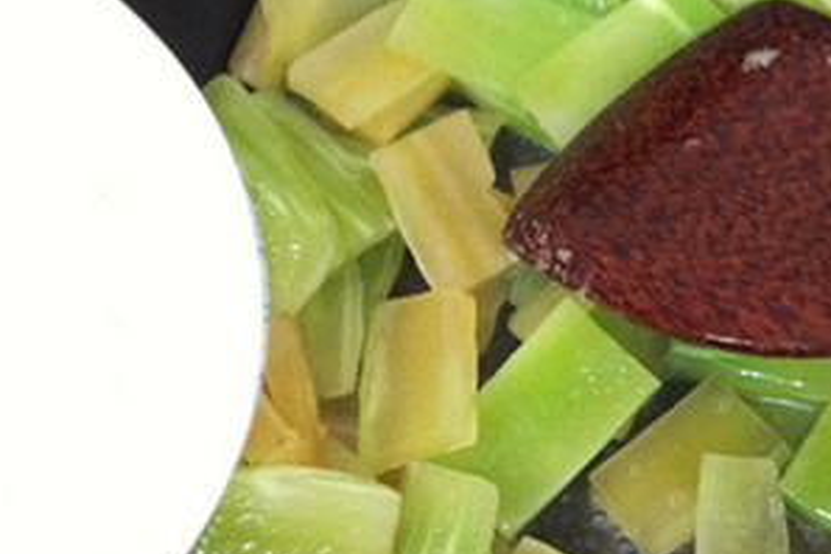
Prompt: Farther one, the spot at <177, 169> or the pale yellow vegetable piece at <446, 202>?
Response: the pale yellow vegetable piece at <446, 202>

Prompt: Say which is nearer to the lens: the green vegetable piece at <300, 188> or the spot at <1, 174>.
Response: the spot at <1, 174>

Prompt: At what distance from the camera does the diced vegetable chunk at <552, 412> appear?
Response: 0.540 m

